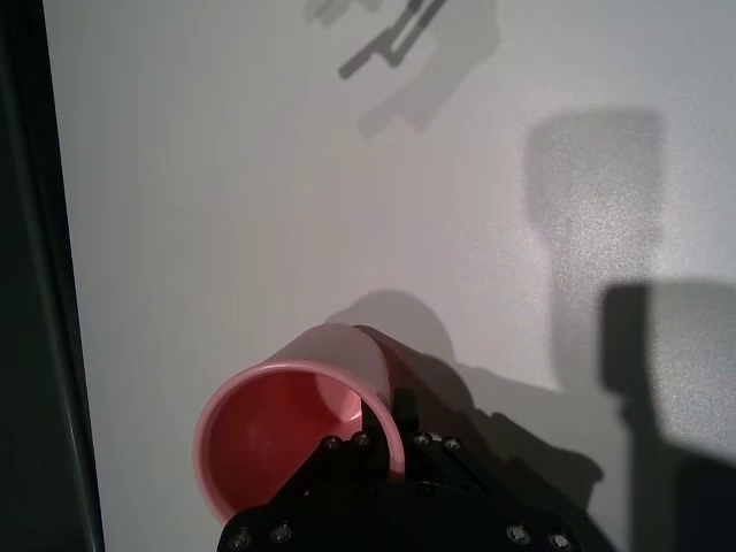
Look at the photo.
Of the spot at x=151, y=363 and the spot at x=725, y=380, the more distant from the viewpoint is the spot at x=151, y=363.
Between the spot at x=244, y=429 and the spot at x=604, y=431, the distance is 0.140 m.
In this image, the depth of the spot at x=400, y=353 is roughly 0.221 m.
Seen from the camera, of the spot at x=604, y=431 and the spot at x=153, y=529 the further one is the spot at x=153, y=529.
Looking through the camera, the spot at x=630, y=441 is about 0.171 m away.
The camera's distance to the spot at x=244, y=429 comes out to 0.171 m.
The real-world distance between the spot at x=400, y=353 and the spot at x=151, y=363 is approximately 0.200 m.
